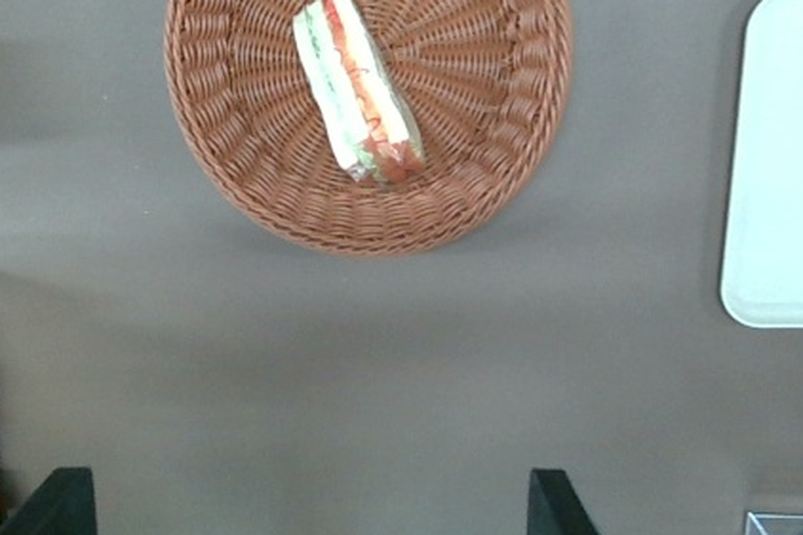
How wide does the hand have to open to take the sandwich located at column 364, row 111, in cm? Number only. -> 5.1
